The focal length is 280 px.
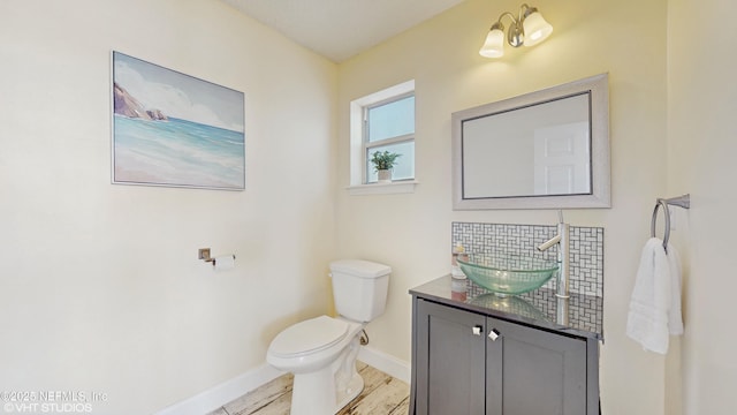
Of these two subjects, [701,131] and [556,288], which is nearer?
[701,131]

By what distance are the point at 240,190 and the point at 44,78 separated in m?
0.92

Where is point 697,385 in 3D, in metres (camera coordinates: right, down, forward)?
(0.86, 0.47, 0.72)

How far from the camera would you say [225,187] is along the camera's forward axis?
170cm

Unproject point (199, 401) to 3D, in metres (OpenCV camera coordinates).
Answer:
(-0.97, 1.12, 1.59)

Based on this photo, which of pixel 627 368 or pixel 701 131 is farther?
pixel 627 368

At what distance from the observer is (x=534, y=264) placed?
1.41 meters

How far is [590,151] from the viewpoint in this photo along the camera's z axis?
1.25 m

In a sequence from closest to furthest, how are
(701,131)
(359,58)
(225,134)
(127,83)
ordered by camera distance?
1. (701,131)
2. (127,83)
3. (225,134)
4. (359,58)

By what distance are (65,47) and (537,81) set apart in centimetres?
220

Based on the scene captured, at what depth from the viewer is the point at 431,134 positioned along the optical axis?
1812mm

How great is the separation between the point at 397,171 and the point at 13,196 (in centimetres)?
195

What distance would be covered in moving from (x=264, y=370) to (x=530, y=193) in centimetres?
199

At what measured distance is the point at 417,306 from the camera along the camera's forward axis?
1327 millimetres

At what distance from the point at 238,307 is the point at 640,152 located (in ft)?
7.37

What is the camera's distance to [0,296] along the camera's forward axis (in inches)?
42.5

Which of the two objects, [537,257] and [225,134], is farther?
[225,134]

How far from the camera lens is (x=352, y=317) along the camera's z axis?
1917 mm

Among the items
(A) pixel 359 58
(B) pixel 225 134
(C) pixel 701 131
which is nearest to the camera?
(C) pixel 701 131

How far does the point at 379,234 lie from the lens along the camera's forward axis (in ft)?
6.82

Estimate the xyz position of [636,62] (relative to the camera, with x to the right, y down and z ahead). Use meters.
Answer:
(1.13, -0.61, 1.17)

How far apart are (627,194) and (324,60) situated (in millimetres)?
2179

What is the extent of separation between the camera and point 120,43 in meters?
1.34
